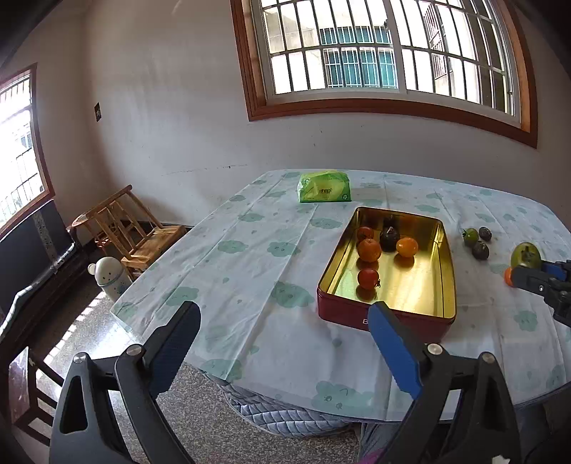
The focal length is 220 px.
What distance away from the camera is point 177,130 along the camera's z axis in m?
1.213

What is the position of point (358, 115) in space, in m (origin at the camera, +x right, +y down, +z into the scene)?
(0.329, -0.563, 0.818)

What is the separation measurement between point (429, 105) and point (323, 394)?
1044 millimetres

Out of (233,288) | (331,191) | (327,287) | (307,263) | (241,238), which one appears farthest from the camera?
(331,191)

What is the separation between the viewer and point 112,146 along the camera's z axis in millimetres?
1567

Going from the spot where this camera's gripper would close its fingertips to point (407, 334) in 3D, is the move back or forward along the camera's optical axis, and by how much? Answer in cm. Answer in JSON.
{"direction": "back", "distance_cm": 5.6}

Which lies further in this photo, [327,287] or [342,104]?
[342,104]

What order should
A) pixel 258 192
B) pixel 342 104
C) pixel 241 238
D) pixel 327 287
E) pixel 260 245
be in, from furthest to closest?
pixel 342 104 > pixel 258 192 > pixel 241 238 > pixel 260 245 > pixel 327 287

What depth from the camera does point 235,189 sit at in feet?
4.278

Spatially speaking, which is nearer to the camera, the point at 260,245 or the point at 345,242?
the point at 345,242

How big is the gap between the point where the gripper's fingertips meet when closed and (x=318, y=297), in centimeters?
13.6

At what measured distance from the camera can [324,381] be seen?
0.656 feet

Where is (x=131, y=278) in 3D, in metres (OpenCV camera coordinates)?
(-0.960, 0.231, 1.134)

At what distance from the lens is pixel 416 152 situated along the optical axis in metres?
0.794

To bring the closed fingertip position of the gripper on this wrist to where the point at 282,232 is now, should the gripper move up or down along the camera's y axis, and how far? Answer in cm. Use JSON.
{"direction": "up", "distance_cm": 5.6}

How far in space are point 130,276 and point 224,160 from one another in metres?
0.940

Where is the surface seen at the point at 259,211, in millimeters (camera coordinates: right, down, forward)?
(-63, -78, 558)

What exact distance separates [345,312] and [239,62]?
3.930ft

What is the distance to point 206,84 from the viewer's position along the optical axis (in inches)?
37.92

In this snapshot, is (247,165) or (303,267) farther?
(247,165)

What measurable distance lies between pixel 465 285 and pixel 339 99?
0.887 m

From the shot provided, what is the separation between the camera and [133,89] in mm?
1113

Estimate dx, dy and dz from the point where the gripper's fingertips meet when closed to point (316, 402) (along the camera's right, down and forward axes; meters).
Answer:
(0.034, 0.131, 0.051)

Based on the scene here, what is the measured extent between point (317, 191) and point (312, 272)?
268mm

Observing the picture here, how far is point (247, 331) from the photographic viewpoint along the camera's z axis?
269mm

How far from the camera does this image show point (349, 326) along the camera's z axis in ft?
0.830

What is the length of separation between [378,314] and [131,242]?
4.715ft
